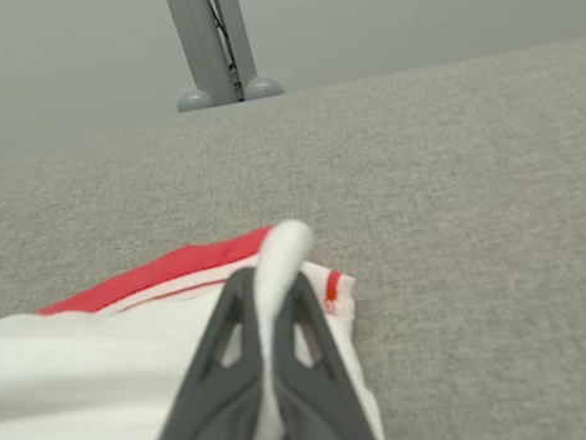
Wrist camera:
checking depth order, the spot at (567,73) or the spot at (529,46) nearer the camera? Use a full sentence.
For the spot at (567,73) versus the spot at (529,46), closer to the camera is the spot at (567,73).
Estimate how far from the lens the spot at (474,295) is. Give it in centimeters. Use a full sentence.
The distance between the lens and the spot at (474,295) is 17.5 centimeters.
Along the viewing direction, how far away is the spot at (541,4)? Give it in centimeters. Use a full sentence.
The camera sees the spot at (541,4) at a depth of 56.0 centimeters.
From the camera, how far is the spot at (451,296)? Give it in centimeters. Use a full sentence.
The range from the camera to the spot at (451,296) is 17.7 centimeters.
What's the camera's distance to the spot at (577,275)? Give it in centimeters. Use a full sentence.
The spot at (577,275) sits 17.5 centimeters from the camera.
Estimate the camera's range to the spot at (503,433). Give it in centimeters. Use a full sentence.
The spot at (503,433) is at a depth of 14.1 centimeters.
